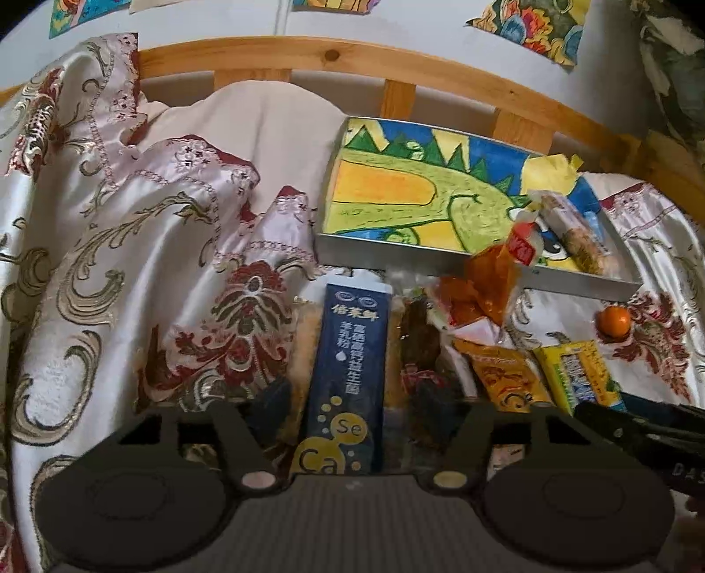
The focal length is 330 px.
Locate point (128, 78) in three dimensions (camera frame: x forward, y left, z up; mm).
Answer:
(279, 307, 309)

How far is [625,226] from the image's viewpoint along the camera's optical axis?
337mm

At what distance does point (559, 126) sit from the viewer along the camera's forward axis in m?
0.42

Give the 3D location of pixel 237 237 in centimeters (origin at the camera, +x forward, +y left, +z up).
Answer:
(27.2, 10.4, 6.0)

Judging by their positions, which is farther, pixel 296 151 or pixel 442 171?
pixel 442 171

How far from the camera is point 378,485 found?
0.06 m

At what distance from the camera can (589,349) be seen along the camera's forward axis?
0.20 meters

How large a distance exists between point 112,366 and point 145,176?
19.0cm

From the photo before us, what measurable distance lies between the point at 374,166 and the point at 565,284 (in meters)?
0.26

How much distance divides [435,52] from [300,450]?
0.58m

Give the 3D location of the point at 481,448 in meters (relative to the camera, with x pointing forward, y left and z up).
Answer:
(0.069, -0.031, -0.034)

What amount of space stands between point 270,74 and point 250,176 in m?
0.24

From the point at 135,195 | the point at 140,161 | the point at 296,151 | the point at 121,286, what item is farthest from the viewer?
the point at 296,151

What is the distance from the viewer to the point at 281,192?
0.936 ft

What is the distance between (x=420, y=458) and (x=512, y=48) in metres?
0.64

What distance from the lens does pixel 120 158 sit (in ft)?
0.83

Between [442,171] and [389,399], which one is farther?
[442,171]

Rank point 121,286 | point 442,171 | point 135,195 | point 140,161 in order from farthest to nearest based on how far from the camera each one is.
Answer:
1. point 442,171
2. point 140,161
3. point 135,195
4. point 121,286

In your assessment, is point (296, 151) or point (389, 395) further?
point (296, 151)

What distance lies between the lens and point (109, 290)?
0.494ft

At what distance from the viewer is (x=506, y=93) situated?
39.7 cm

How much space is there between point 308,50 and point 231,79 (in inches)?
4.80

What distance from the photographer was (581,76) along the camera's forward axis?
1.319ft
